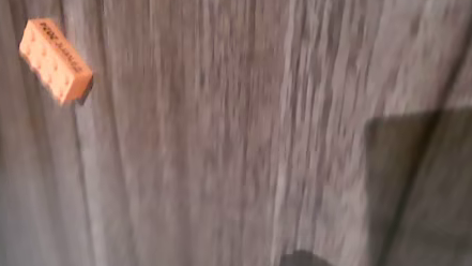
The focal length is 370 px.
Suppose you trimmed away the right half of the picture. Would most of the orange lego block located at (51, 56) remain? Yes.
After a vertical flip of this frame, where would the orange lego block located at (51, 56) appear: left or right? Left.
